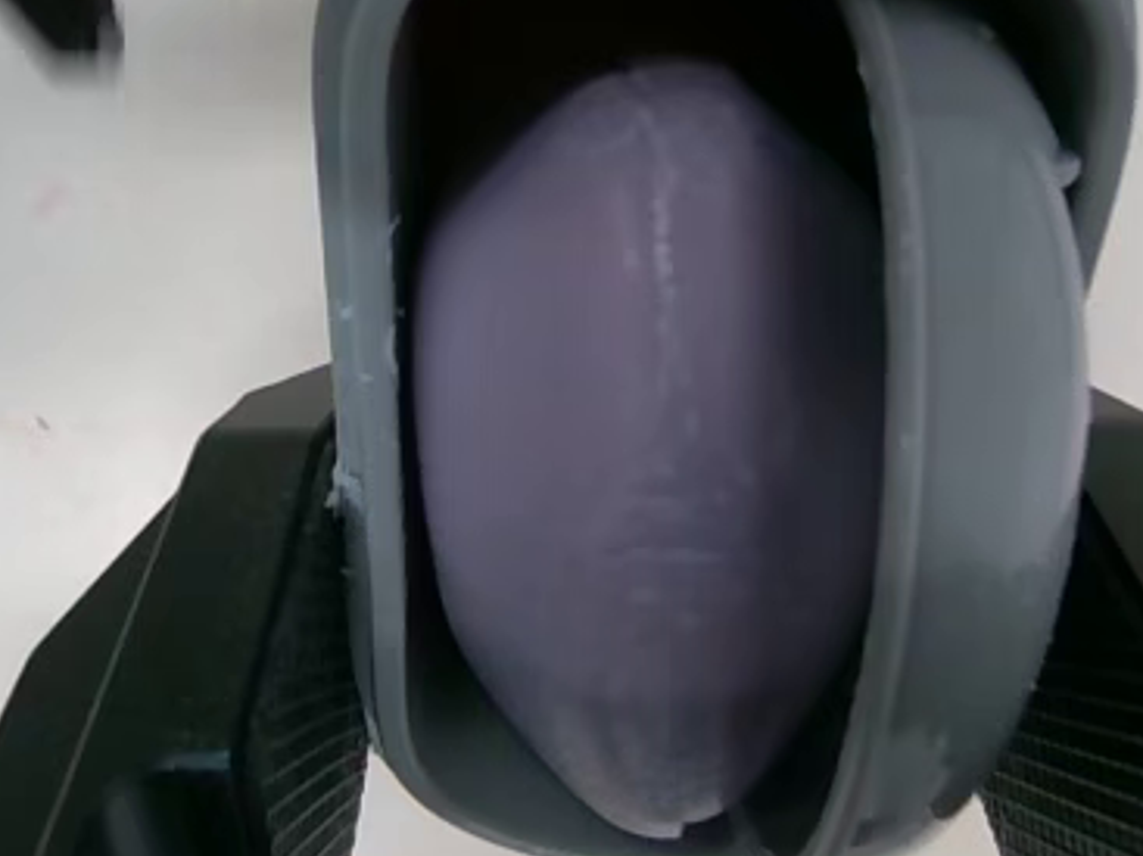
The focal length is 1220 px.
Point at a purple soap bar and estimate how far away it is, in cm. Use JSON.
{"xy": [652, 297], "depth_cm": 5.7}
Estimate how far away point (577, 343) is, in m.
0.06
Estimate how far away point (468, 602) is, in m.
0.07
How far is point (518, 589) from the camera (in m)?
0.06
